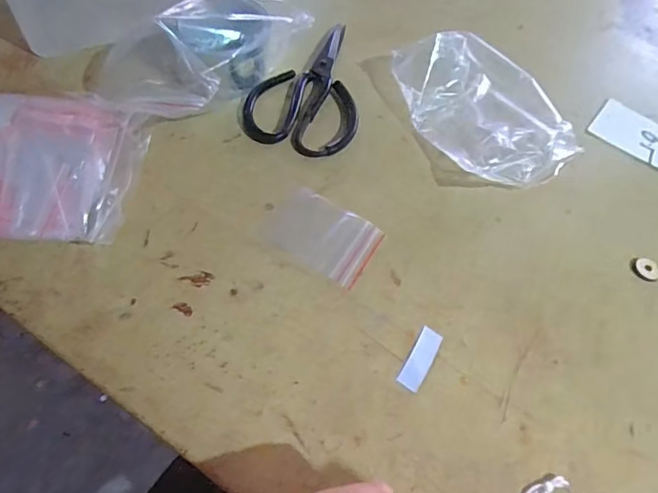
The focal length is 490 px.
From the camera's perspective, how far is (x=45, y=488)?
898 millimetres

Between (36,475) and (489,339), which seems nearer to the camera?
(489,339)

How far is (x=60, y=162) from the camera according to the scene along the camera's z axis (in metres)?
0.358

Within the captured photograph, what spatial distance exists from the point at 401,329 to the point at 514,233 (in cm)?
13.9

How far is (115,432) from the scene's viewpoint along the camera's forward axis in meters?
0.980

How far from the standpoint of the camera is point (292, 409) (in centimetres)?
32.6

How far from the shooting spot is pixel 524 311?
391 millimetres

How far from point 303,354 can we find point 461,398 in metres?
0.111

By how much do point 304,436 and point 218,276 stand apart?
0.426 ft

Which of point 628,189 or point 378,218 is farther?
point 628,189

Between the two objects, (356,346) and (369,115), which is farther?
(369,115)

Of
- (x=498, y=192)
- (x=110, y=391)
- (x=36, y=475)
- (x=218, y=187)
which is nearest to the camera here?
(x=110, y=391)

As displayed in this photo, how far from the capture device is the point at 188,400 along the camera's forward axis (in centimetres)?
31.9

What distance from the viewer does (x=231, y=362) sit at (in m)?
0.335

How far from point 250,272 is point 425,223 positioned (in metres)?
0.152

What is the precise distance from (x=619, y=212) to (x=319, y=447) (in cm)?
32.7

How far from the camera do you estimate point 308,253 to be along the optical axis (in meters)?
0.387

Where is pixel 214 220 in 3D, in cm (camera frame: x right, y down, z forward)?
(-9.4, -2.1, 39.0)

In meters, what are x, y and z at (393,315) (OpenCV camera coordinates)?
(0.046, 0.051, 0.371)

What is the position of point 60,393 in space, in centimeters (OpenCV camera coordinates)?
(-58.2, 32.0, 101.1)

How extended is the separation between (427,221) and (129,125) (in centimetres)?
25.6

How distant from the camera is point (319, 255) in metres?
0.388

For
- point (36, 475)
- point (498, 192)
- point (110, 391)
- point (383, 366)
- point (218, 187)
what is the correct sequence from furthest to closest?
point (36, 475)
point (498, 192)
point (218, 187)
point (383, 366)
point (110, 391)
